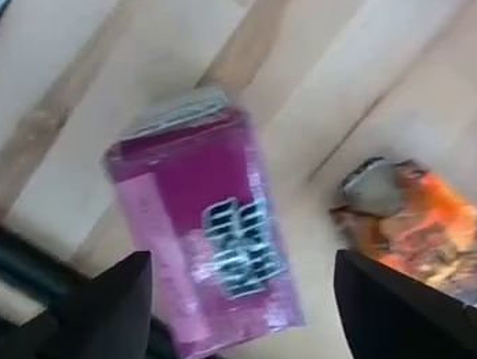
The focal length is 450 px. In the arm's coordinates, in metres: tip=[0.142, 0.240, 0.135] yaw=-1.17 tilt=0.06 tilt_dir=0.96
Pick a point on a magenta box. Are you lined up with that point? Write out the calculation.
Magenta box: pixel (204, 221)
Where the gripper would land: (251, 245)
Offset right in the picture: about -0.012 m
Offset up in the picture: about 0.007 m
Picture right, in the arm's axes = (cos(yaw), sin(yaw)) = (cos(-1.17), sin(-1.17)) = (0.390, -0.921)
Picture up, in the arm's axes = (-sin(yaw), cos(yaw)) = (0.921, 0.390)
Move = offset right * picture right + offset up * picture up = -0.012 * (0.390, -0.921) + 0.007 * (0.921, 0.390) = (0.002, 0.014) m
Goal = tip + move = (0.142, 0.240) + (0.002, 0.014) = (0.144, 0.254) m
Distance to move = sqrt(0.002^2 + 0.014^2) = 0.014 m
Lined up (within 0.02 m)? 0.014 < 0.02, so yes
